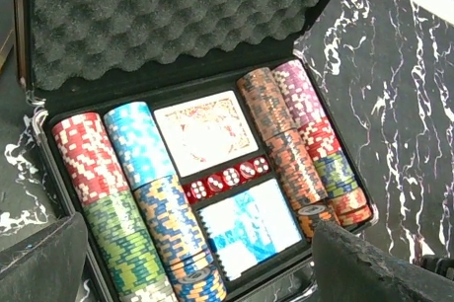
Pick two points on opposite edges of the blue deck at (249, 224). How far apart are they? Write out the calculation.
Real size ~ 6.4 cm
Opposite edges: (235, 195), (266, 260)
Size in the image = sqrt((266 - 235)**2 + (260 - 195)**2) = 72 px
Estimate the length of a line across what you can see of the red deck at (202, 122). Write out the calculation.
Real size ~ 6.4 cm
Opposite edges: (194, 100), (218, 163)
Size in the image = sqrt((218 - 194)**2 + (163 - 100)**2) = 67 px
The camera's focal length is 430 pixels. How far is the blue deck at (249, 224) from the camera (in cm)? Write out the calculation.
Distance from the camera = focal length * real size / size in the image = 430 * 6.4 / 72 = 38.2 cm
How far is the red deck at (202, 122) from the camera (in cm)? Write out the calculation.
Distance from the camera = focal length * real size / size in the image = 430 * 6.4 / 67 = 41.1 cm
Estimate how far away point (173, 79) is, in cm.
38.8
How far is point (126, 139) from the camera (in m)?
0.347
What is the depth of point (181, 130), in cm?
38.9
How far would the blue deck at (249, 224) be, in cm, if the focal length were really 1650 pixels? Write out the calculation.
Distance from the camera = focal length * real size / size in the image = 1650 * 6.4 / 72 = 146.7 cm
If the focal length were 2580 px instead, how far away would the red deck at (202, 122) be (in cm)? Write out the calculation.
Distance from the camera = focal length * real size / size in the image = 2580 * 6.4 / 67 = 246.4 cm
